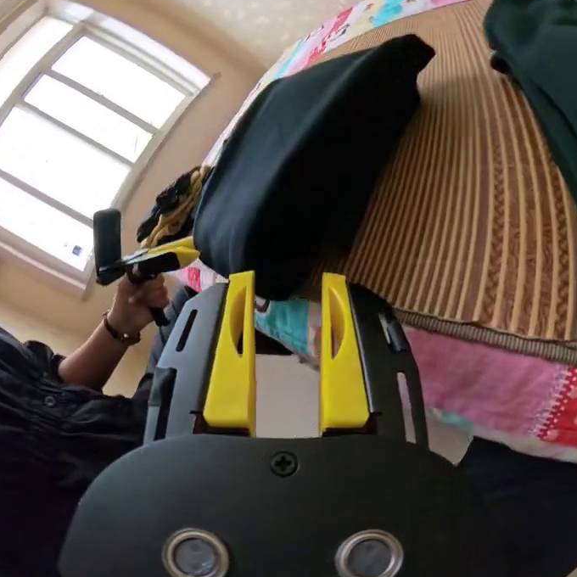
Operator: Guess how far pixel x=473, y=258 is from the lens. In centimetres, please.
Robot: 13.1 cm
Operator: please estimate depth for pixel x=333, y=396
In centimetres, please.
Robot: 6.6 cm
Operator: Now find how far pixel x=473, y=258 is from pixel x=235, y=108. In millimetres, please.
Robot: 1889 mm
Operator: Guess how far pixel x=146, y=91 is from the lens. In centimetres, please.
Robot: 117.9 cm
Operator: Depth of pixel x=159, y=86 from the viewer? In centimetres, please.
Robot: 122.5 cm
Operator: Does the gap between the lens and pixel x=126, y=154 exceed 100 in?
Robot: Nope
